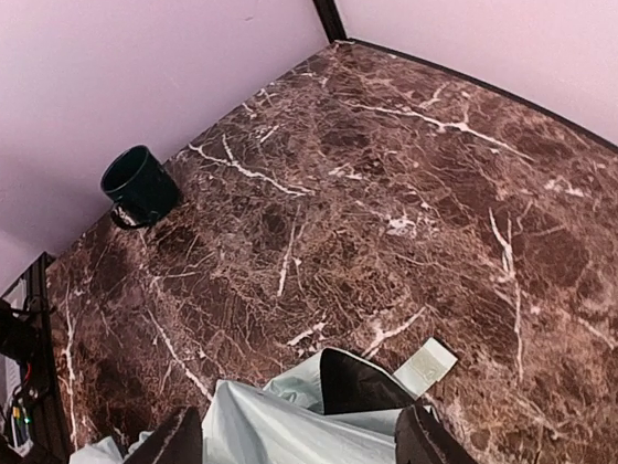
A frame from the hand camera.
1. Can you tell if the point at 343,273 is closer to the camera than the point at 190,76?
yes
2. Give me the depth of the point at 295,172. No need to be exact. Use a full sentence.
From where the picture was taken, the point at 295,172 is about 19 inches away.
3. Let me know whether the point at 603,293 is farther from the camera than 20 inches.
no
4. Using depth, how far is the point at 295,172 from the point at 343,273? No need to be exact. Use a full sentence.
The estimated distance from the point at 343,273 to the point at 295,172 is 7 inches.
